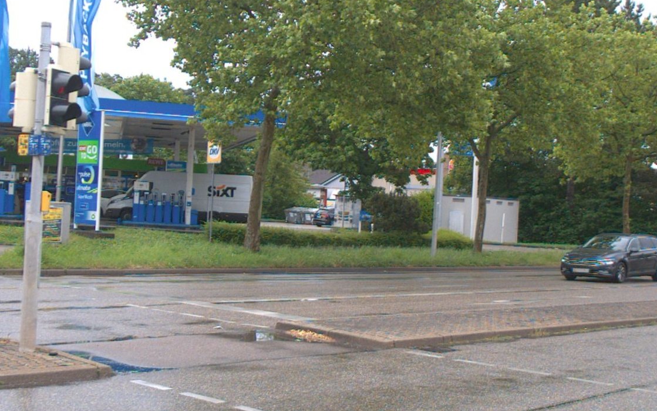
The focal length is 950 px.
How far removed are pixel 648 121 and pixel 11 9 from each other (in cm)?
2847

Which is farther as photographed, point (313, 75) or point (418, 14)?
point (313, 75)

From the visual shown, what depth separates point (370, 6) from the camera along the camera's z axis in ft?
73.4

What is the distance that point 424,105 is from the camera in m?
26.6

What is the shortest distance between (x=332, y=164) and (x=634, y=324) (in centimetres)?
4318

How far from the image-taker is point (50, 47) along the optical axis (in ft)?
30.7

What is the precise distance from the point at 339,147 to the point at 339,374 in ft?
151

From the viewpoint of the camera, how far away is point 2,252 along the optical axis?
78.3ft

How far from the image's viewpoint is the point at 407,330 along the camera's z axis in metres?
12.5

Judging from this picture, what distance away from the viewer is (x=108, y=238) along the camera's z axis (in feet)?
99.7

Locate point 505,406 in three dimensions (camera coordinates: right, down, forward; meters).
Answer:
(1.49, 1.62, 8.12)

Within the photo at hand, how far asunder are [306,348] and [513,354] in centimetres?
243

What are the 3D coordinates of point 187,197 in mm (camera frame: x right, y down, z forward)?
(-6851, -355, 45496)

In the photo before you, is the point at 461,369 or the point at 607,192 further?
the point at 607,192

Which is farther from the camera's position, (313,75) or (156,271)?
(313,75)

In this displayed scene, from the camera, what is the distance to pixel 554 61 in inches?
1320

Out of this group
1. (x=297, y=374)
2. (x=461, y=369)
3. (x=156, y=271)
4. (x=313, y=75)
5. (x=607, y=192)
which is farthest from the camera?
(x=607, y=192)

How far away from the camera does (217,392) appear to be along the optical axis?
8047 mm

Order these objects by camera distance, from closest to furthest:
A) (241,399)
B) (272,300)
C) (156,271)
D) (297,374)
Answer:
(241,399), (297,374), (272,300), (156,271)

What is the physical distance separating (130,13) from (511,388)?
19.1 meters

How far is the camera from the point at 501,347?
12.2m

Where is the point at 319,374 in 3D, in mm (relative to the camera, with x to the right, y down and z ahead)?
(-86, 1567, 9205)

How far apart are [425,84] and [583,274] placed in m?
7.98
